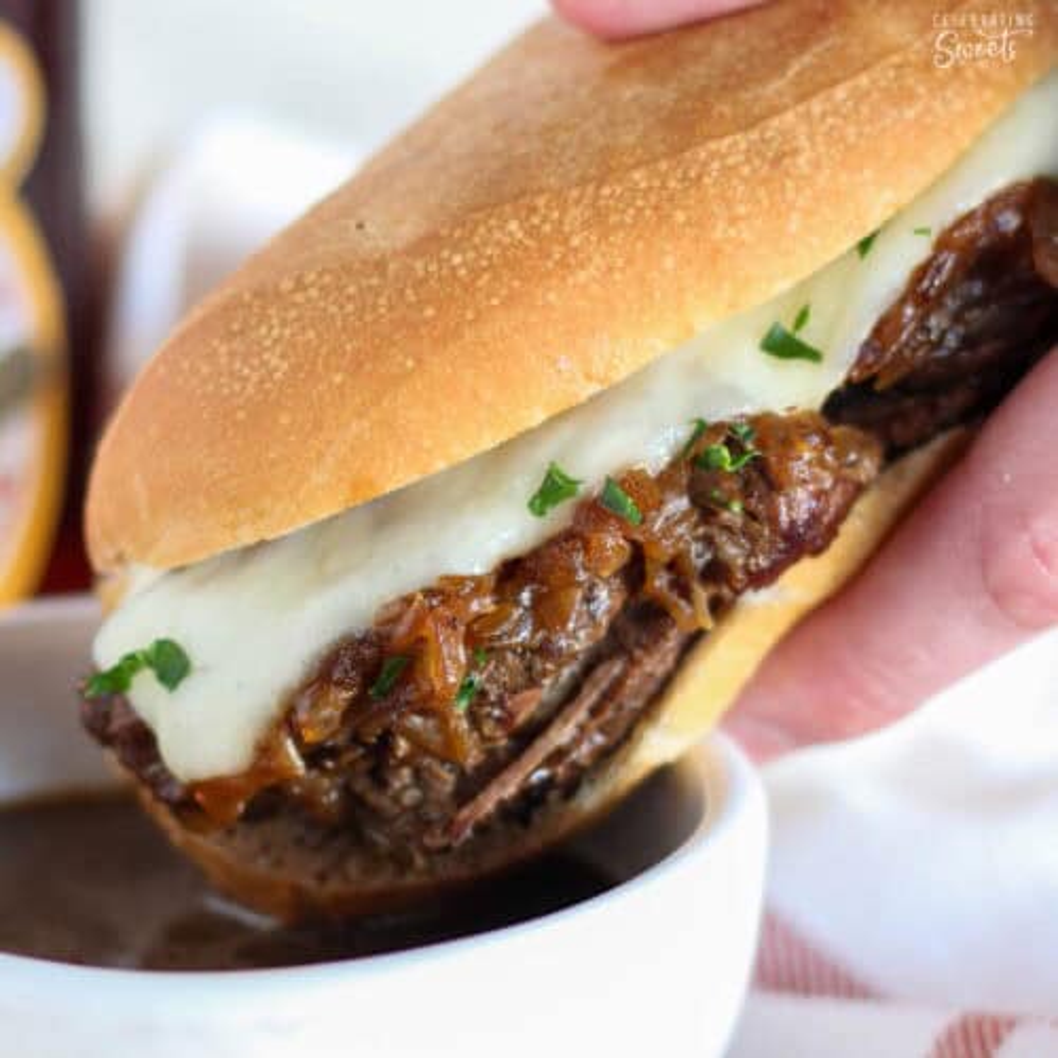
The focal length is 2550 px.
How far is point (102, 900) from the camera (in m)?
0.297
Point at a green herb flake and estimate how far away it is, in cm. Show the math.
Location: (140, 661)
Endpoints: (85, 686), (187, 657)
Apparent span = sqrt((187 - 85)^2 + (686 - 657)^2) = 106 px
True span: about 1.1 cm
Distance from the camera = focal length * true span / apparent span = 2550 * 1.1 / 106 = 26.5 cm
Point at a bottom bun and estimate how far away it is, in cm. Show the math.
Location: (663, 735)
Endpoints: (250, 906), (968, 436)
Apparent span = sqrt((968 - 250)^2 + (906 - 436)^2) = 858 px
True span: about 9.5 cm
Distance from the camera = focal length * true span / apparent span = 2550 * 9.5 / 858 = 28.2 cm
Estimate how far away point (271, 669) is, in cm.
25.8
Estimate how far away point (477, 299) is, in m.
0.253
